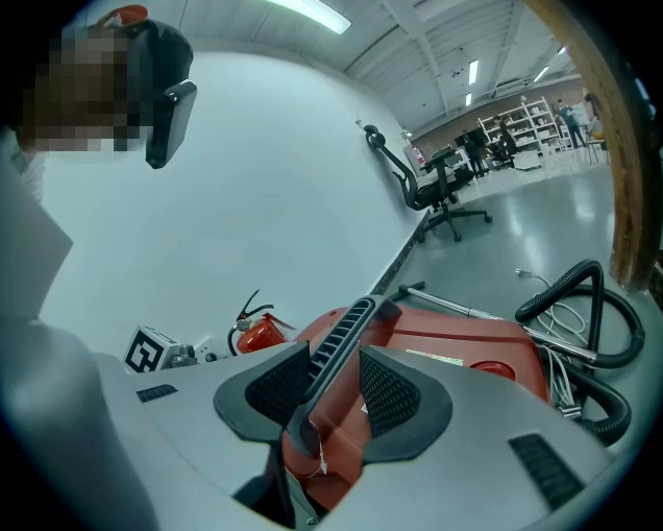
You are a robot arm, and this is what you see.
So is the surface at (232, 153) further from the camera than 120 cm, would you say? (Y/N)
N.

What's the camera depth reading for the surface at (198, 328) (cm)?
The camera is 38.4 cm from the surface at (198, 328).

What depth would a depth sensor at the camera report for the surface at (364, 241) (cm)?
About 92.6 cm from the camera.

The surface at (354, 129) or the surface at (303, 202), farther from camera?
I'd go with the surface at (354, 129).

